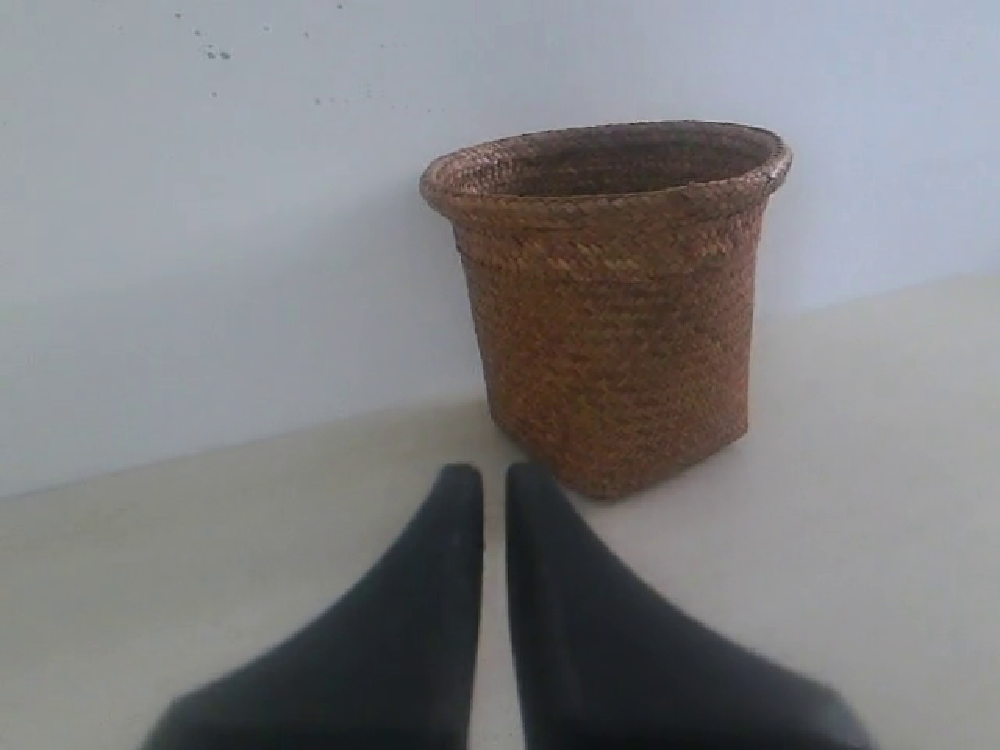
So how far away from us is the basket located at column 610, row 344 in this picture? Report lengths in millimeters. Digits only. 481
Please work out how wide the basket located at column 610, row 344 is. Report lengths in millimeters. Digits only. 203
